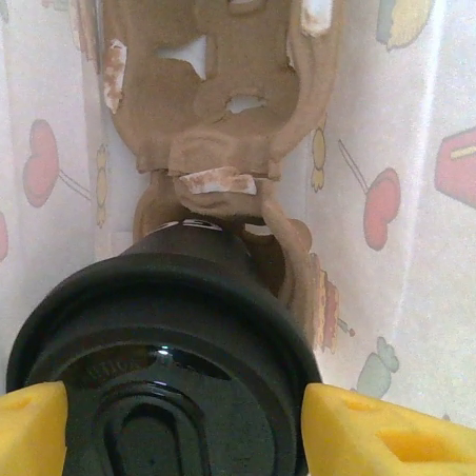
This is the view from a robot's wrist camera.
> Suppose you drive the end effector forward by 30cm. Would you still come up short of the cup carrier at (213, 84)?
No.
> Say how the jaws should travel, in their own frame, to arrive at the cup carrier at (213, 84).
Go 0.5in right, 2.3in up and 5.0in forward.
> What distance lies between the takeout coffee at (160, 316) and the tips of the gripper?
roughly 0.9in
